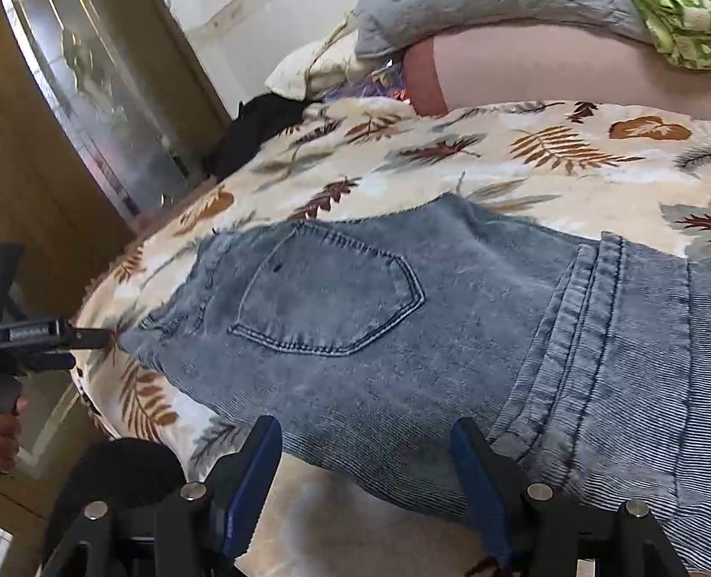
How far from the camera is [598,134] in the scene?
1.174 feet

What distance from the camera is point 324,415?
172 mm

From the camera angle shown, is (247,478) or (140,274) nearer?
(247,478)

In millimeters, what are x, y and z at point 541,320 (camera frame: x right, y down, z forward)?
(102, 15, 174)

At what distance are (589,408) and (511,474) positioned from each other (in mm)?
83

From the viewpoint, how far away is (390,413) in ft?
0.528

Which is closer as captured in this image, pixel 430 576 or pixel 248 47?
pixel 430 576

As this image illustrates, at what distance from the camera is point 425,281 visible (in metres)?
0.232

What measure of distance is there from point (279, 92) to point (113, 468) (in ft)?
2.939

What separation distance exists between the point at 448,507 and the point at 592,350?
4.07 inches

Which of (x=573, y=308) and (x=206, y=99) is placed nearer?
(x=573, y=308)

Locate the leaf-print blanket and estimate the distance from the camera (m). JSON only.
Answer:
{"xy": [556, 155], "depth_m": 0.344}

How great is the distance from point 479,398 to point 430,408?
2.5 centimetres

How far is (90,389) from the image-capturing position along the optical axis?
0.376 metres

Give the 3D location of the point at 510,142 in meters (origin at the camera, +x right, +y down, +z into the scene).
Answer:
(0.203, -0.199, 0.409)

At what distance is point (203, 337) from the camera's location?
253 millimetres

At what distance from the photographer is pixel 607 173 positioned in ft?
0.927

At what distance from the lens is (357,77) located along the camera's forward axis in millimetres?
709
